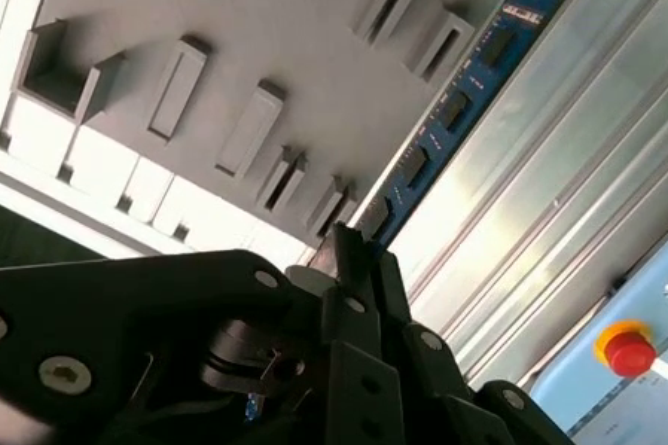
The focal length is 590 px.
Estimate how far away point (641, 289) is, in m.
0.370
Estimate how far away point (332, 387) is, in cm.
9.2
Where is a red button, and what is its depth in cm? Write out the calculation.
Pixel: (630, 353)
Opposite edges: (612, 338), (646, 371)
Size in pixels = √((646 - 612)² + (371 - 338)²) = 47 px
True size ≈ 3.0 cm
Depth = focal length × true size / size in pixels = 590 × 3.0 / 47 = 37.7 cm
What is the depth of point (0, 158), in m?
0.363
